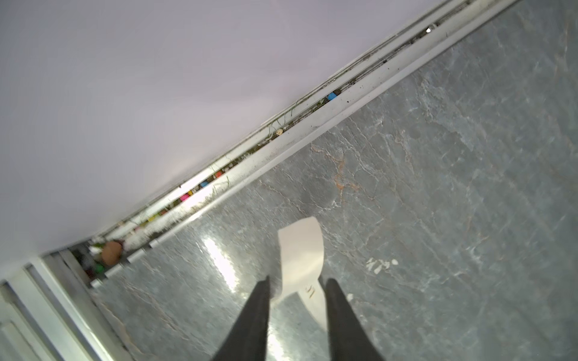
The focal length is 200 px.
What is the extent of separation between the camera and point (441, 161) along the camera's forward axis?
0.24 m

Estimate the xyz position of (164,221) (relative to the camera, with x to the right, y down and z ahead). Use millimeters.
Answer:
(-161, 52, 254)

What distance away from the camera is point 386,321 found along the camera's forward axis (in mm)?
239

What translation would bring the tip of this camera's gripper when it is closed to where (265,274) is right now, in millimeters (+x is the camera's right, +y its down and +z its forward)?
(-30, 50, 133)

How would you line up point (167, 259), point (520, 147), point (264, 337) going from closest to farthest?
point (264, 337), point (167, 259), point (520, 147)

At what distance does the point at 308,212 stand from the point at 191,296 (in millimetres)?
154

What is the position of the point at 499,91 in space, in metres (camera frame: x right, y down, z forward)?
(0.246, -0.096, 0.241)

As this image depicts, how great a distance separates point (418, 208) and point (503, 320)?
6.78 inches

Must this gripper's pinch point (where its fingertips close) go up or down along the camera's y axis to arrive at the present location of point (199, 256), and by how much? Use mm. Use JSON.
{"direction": "down", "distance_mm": 29}

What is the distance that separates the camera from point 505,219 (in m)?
0.25

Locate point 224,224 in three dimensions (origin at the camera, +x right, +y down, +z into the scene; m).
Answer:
(-0.075, 0.048, 0.223)

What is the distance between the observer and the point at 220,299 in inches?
8.86

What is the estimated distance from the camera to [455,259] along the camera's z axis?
0.795ft

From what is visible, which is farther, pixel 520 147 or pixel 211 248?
pixel 520 147

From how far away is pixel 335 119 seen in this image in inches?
8.99

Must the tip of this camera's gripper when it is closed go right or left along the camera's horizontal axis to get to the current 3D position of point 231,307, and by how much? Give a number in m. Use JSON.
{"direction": "left", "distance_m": 0.067}

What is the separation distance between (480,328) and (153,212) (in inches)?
16.69

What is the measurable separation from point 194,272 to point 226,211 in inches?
2.81

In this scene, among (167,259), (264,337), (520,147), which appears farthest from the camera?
(520,147)

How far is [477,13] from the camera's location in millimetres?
245

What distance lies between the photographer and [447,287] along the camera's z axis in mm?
243

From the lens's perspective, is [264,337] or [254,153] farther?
[254,153]

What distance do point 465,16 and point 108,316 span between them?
1.729 ft

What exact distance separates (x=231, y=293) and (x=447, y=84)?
1.093ft

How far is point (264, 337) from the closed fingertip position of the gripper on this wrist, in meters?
0.02

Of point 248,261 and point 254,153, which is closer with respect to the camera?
point 248,261

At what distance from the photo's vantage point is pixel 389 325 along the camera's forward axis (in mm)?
239
